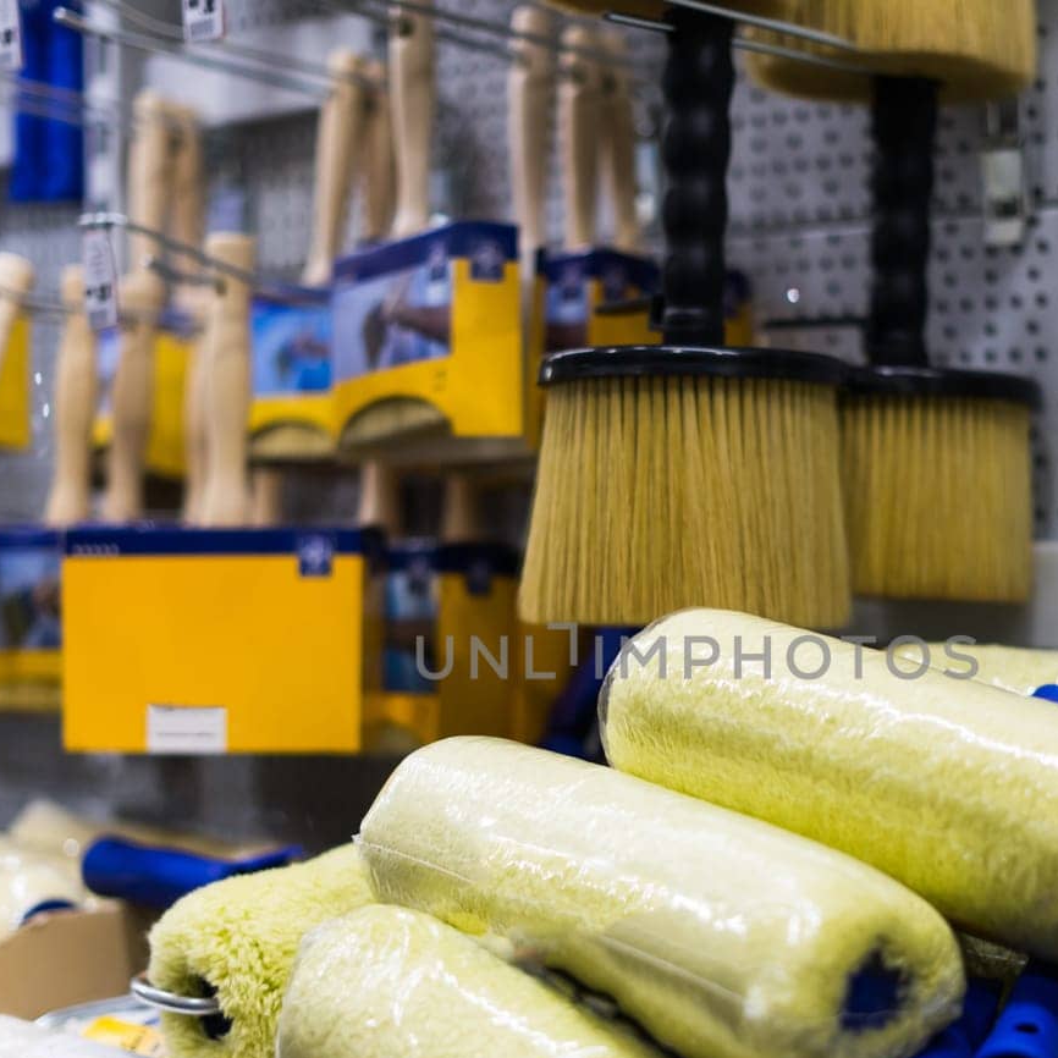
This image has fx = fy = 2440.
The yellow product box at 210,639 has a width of 0.5 feet.
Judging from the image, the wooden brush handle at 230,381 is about 0.5 feet long.
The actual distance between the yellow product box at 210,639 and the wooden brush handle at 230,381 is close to 0.5 feet.
